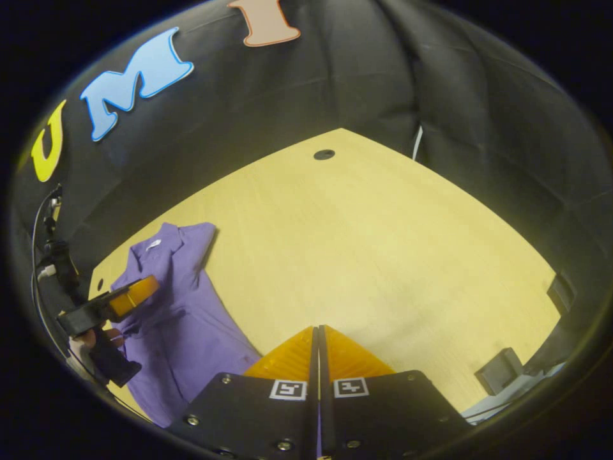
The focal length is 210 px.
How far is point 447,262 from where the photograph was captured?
8.99 inches

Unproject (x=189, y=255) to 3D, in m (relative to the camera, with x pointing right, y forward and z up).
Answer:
(-0.222, 0.339, -0.052)

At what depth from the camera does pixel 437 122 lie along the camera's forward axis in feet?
1.472

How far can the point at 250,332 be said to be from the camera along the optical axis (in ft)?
0.771

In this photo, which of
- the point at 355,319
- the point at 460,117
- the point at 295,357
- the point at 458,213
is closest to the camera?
the point at 295,357

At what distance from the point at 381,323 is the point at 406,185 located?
0.287 metres

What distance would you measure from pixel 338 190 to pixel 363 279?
21.7cm

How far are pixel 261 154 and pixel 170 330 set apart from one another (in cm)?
57.8

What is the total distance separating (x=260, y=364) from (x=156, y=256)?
42.2 centimetres

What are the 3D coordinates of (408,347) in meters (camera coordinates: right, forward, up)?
(0.114, 0.172, -0.150)

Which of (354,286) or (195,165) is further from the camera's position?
(195,165)

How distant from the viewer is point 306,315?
23.6cm

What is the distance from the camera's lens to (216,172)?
561 millimetres

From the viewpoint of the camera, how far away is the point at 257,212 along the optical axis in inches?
16.06

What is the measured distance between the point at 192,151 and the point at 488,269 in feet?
2.351

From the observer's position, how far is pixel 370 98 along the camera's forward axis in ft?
1.608

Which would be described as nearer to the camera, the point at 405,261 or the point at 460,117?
the point at 405,261

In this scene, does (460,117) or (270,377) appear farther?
(460,117)

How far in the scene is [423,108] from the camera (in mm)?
463

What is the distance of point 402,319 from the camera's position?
199mm

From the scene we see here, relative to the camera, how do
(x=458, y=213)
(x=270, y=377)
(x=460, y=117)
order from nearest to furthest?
(x=270, y=377) < (x=458, y=213) < (x=460, y=117)

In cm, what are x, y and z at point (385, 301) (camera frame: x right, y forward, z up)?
(9.6, 22.2, -9.9)

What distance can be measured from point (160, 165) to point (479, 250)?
2.442ft
